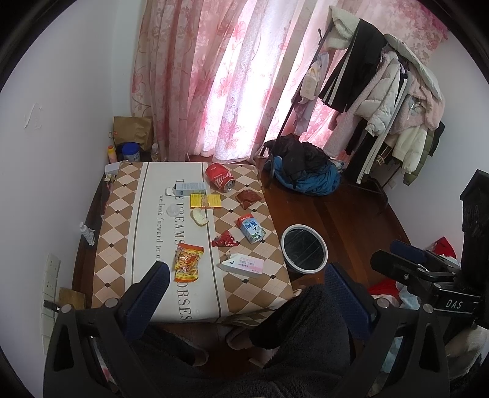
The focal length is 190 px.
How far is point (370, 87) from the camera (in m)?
0.79
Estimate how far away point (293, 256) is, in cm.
101.5
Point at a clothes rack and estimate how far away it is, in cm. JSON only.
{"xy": [382, 101], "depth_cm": 76.6}
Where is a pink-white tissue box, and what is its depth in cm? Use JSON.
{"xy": [243, 265], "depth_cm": 47.4}
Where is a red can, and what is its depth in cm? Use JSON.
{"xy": [219, 177], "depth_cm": 64.0}
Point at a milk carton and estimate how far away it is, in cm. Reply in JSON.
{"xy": [251, 228], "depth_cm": 55.8}
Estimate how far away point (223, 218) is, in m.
0.59
